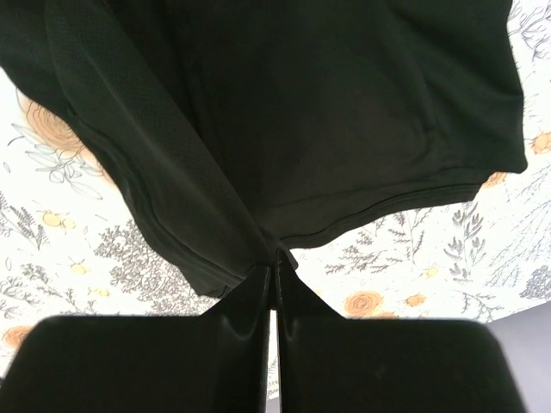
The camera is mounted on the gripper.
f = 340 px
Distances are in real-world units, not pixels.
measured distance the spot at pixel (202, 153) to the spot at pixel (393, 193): 16.0 cm
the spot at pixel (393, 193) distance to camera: 25.0 cm
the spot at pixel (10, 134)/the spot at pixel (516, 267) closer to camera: the spot at pixel (10, 134)
